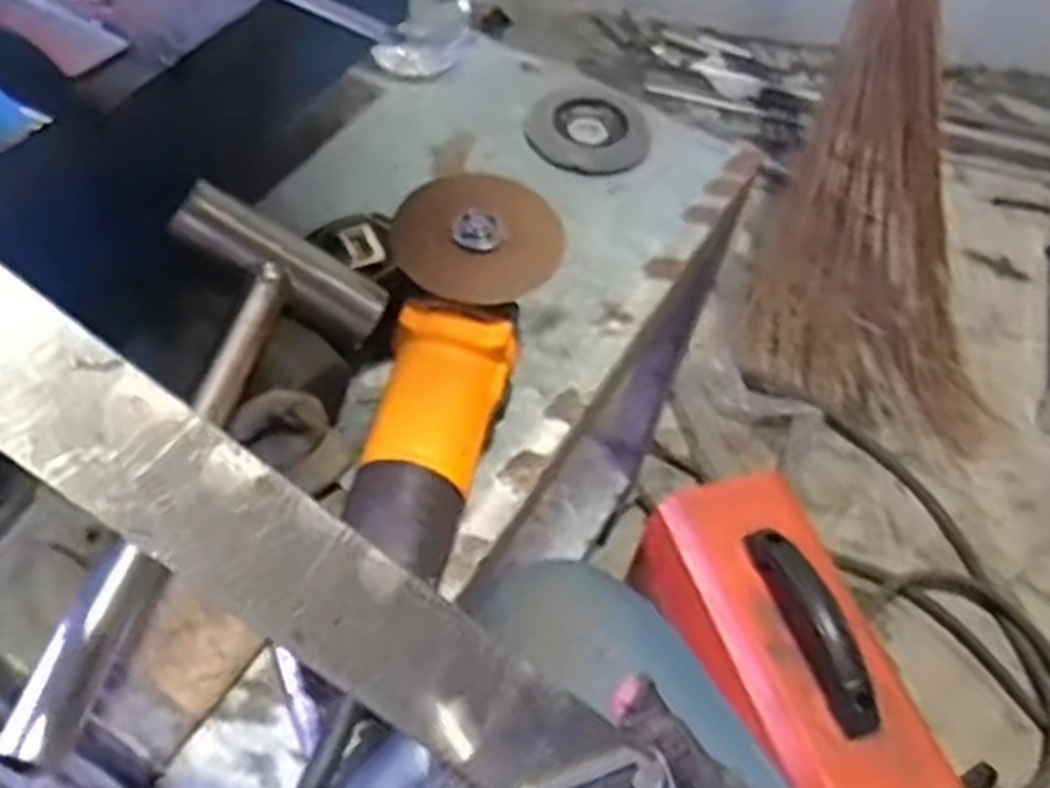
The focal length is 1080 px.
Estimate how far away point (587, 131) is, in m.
0.79
